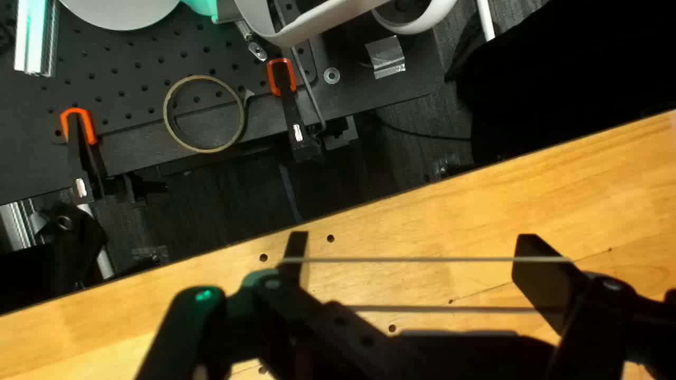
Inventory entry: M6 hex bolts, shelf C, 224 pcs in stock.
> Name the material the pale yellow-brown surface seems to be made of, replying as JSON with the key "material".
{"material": "wood"}
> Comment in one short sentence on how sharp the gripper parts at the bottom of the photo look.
The gripper parts at the bottom look blurry and out of focus.
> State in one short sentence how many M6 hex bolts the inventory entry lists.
The entry lists 224 pcs of M6 hex bolts.
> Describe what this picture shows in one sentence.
A dark gripper is seen from above over a wooden surface, next to a black perforated plate holding a ring and two clamps with orange ends.
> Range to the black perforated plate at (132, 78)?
about 40.7 cm
